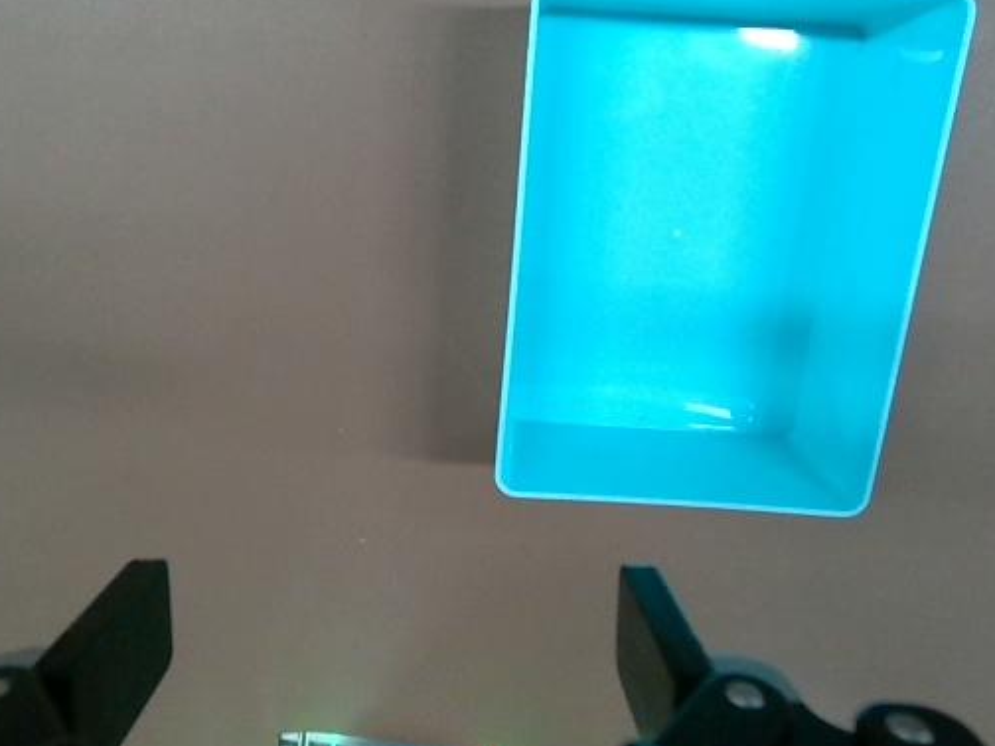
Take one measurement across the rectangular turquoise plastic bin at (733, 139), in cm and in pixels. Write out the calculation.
True size: about 25.0 cm
Opposite edges: (516, 224), (920, 255)
Apparent size = sqrt((920 - 516)^2 + (255 - 224)^2) = 405 px
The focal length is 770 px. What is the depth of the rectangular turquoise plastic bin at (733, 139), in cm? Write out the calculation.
Depth = focal length * true size / apparent size = 770 * 25.0 / 405 = 47.5 cm
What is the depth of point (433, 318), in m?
0.566
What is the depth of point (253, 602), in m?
0.634
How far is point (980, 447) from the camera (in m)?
0.578
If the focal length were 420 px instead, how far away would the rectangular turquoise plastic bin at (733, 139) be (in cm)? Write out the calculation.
Depth = focal length * true size / apparent size = 420 * 25.0 / 405 = 25.9 cm
